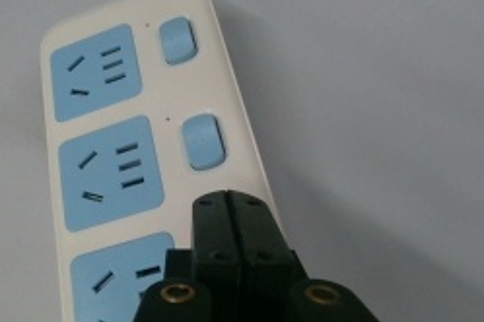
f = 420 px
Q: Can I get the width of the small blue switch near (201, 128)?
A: 1.1cm
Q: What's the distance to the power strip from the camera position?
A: 13.8cm
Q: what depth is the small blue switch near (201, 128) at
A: 13.4cm
